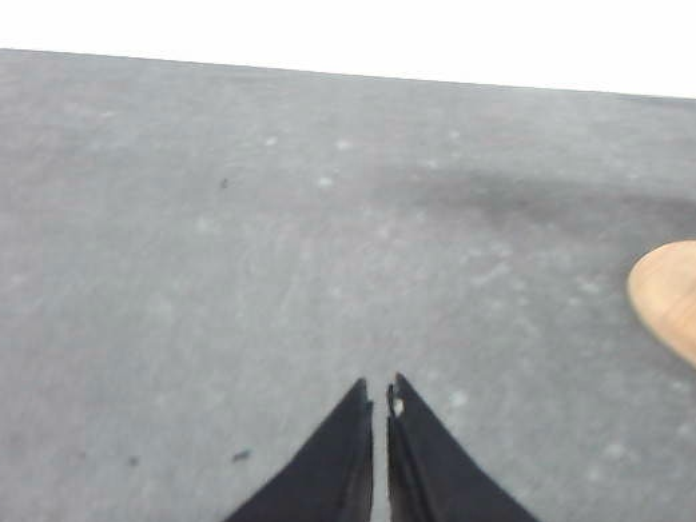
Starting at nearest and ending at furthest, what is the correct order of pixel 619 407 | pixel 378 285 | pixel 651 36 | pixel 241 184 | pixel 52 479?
pixel 52 479
pixel 619 407
pixel 378 285
pixel 241 184
pixel 651 36

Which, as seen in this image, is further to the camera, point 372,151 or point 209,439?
point 372,151

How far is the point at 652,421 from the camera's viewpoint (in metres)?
0.30

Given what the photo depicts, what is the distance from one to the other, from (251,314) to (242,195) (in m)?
0.14

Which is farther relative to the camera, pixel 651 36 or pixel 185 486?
pixel 651 36

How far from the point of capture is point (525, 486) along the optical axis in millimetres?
267

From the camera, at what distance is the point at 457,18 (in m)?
0.68

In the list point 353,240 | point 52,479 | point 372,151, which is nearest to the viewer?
point 52,479

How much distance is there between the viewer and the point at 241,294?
364 millimetres

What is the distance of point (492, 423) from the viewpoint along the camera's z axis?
0.29 meters

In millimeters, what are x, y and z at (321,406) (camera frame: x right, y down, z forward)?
(-13, 71, 298)

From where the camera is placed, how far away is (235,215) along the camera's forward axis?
436 mm

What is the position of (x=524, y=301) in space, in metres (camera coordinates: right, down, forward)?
(0.111, 0.025, 0.377)

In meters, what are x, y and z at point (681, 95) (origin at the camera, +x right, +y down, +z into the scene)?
(0.416, -0.207, 0.736)

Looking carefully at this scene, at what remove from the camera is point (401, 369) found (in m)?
0.32

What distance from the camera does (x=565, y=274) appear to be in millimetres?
404

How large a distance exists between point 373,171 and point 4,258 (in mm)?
272

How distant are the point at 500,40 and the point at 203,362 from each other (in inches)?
21.56

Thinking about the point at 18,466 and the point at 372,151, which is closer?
the point at 18,466

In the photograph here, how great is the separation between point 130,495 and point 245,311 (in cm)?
12.2

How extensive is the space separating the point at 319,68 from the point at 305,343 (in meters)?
0.46

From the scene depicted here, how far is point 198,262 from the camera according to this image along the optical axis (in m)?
0.39

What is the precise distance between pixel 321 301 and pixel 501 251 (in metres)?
0.14
